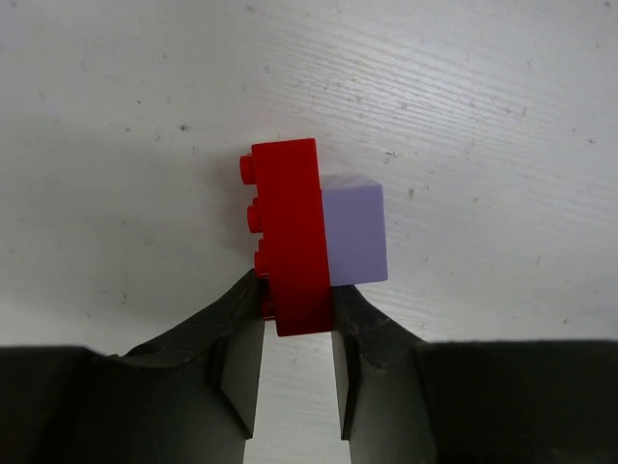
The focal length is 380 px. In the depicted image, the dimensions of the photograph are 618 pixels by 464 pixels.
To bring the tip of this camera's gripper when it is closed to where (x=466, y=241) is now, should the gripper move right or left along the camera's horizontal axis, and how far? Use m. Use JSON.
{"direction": "right", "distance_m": 0.074}

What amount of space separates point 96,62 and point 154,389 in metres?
0.13

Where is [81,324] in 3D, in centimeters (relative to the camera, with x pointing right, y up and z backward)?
(-9.4, -3.6, -15.3)

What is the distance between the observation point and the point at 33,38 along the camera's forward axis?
0.13 metres

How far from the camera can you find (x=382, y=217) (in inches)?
4.74

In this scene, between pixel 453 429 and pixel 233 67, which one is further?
pixel 233 67

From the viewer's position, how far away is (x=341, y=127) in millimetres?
148

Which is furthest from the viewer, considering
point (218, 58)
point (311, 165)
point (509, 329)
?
point (509, 329)

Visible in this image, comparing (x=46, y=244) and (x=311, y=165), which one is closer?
(x=311, y=165)

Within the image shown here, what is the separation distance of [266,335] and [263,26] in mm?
123

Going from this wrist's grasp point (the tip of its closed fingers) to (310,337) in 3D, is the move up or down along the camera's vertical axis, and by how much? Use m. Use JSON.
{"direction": "down", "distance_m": 0.028}

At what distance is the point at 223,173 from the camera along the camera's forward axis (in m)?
0.15

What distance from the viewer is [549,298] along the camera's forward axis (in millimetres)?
178

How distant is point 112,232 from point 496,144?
160mm

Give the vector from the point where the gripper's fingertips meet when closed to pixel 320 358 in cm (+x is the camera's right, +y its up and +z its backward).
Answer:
(1.0, -3.8, -2.1)

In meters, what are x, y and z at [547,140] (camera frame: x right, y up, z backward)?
(0.101, 0.041, -0.160)

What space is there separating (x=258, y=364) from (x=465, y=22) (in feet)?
0.48

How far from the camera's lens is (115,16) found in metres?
0.13

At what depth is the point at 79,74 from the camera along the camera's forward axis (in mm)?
133

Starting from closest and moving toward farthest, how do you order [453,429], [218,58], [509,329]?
1. [453,429]
2. [218,58]
3. [509,329]

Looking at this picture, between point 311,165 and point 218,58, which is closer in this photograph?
point 311,165

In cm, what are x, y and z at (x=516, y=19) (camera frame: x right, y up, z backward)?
(8.0, 8.5, -14.7)

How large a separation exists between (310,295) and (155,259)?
6.8 cm

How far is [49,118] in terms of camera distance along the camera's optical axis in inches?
5.30

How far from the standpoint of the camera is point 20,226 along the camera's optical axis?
0.466 feet

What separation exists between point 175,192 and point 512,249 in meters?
0.15

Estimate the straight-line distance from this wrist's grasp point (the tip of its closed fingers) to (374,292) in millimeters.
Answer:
38
